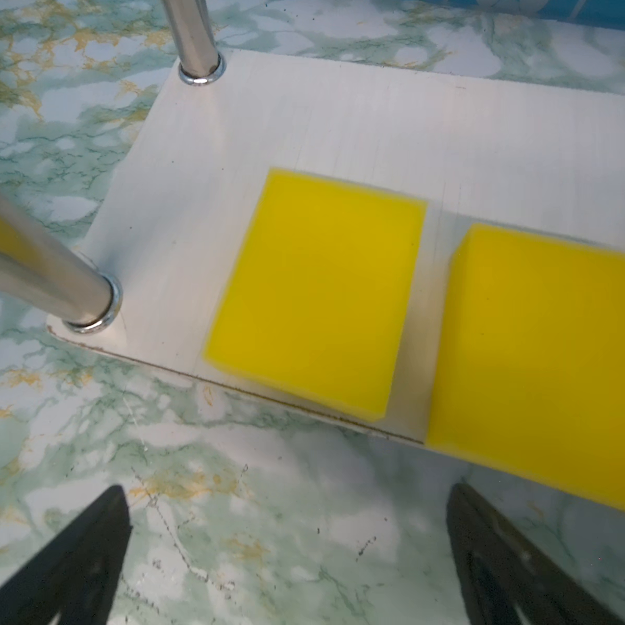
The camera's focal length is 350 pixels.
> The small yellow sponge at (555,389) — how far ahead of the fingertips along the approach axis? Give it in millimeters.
31
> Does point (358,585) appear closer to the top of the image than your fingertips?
No
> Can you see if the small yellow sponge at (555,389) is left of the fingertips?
No
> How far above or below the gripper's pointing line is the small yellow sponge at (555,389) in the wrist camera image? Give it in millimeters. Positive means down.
-10
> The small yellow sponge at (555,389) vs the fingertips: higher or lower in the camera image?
Higher
